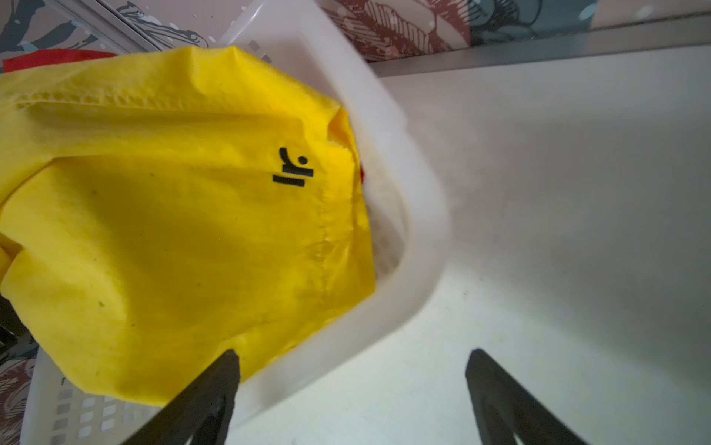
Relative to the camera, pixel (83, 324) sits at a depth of 138 mm.
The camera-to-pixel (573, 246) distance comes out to 146 mm.
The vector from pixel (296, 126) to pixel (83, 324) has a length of 174 mm.
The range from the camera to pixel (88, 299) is 138 mm.
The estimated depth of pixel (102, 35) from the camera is 422 mm.
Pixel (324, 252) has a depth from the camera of 201 mm.
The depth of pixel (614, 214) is 141 mm.
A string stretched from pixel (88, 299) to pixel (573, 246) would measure 278 mm.
